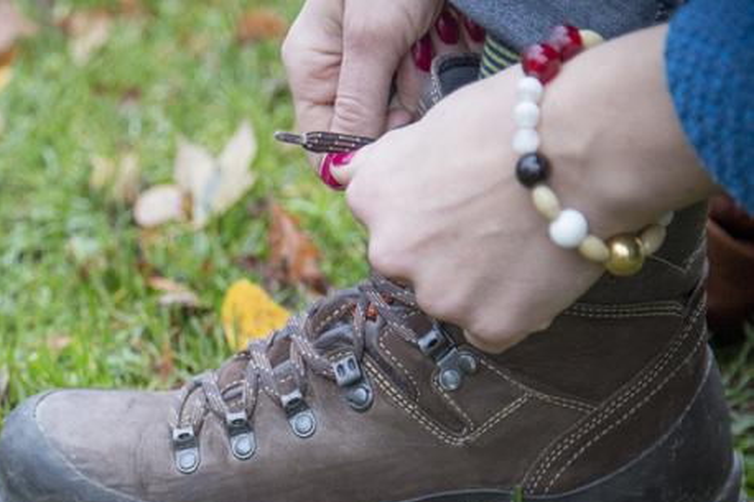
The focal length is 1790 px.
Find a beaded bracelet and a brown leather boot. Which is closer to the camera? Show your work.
Beaded bracelet: at (539, 167), depth ≈ 52.6 cm
Brown leather boot: at (394, 448), depth ≈ 65.4 cm
Comparison: 52.6 < 65.4
Closer to the camera: beaded bracelet
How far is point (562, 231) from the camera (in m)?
0.528
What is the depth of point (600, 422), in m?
0.653
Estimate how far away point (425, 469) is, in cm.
65.8
